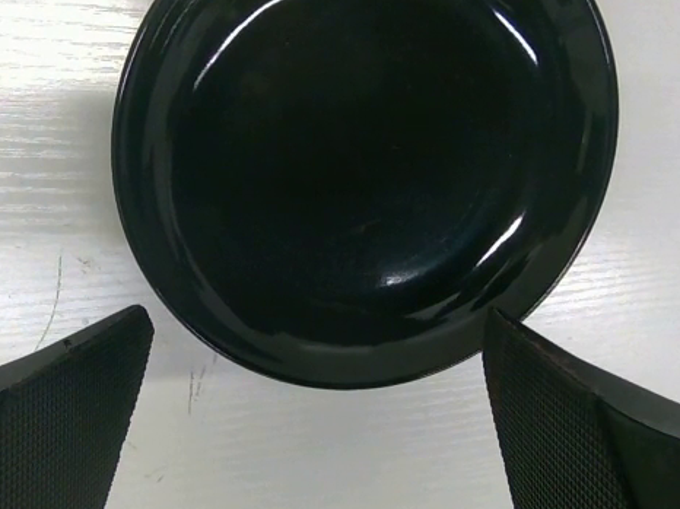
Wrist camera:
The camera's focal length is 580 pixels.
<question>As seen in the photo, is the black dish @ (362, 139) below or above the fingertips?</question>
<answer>In the photo, the black dish @ (362, 139) is above the fingertips.</answer>
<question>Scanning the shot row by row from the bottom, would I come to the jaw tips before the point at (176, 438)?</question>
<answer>No.</answer>
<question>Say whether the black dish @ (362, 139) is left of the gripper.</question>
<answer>no</answer>
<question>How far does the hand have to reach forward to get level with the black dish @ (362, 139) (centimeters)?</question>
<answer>5.1cm or so.</answer>
